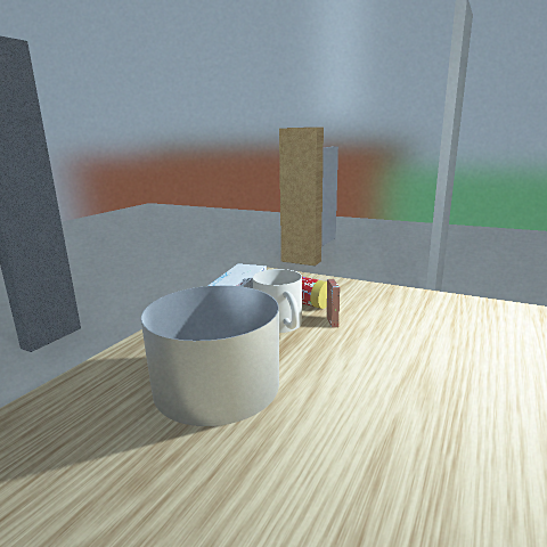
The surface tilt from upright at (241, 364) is 1 deg.
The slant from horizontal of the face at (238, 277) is 0 deg.
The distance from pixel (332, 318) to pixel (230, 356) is 10 inches.
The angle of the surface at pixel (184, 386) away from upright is 1 deg.
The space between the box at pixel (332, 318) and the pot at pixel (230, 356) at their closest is 5 inches.
